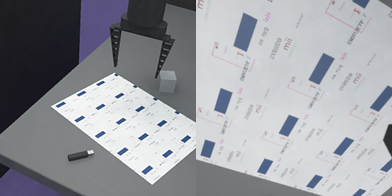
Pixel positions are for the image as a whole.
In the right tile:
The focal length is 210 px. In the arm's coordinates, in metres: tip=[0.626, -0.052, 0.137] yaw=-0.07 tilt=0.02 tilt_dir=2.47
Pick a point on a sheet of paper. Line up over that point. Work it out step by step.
Sheet of paper: at (294, 81)
Spot straight below the gripper: (290, 59)
Error right in the image ≈ 0.003 m
Error up in the image ≈ -0.020 m
Image right, in the arm's axes = (cos(yaw), sin(yaw)) = (cos(-0.07), sin(-0.07)) = (0.998, -0.070)
Image up, in the arm's axes = (-sin(yaw), cos(yaw)) = (0.070, 0.998)
Move = error right * image right + error up * image up = 0.003 * (0.998, -0.070) + (-0.020) * (0.070, 0.998) = (0.002, -0.020) m
Goal = tip + move = (0.626, -0.052) + (0.002, -0.020) = (0.628, -0.072) m
Distance to move = sqrt(0.002^2 + (-0.020)^2) = 0.02010 m
Already lined up (within 0.02 m)? 0.02010 >= 0.02, so no
